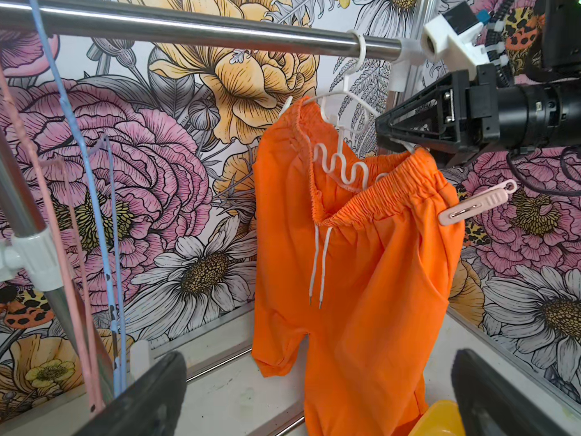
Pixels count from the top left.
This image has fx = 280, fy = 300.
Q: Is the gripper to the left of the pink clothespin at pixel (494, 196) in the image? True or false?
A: true
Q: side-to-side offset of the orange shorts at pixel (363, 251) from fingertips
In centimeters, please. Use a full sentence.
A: To line the gripper up with the orange shorts at pixel (363, 251), it needs to move 5.3 centimeters right.
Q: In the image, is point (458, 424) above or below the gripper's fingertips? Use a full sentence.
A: In the image, point (458, 424) is below the gripper's fingertips.
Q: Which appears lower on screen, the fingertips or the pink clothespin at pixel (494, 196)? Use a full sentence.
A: The fingertips are lower in the photo.
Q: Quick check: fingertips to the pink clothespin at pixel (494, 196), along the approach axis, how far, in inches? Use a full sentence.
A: The forward distance from the fingertips along the tool axis to the pink clothespin at pixel (494, 196) is 6.2 inches.
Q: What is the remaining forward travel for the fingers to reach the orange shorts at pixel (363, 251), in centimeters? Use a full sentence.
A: The along-axis distance from the fingertips to the orange shorts at pixel (363, 251) works out to 24.5 centimeters.
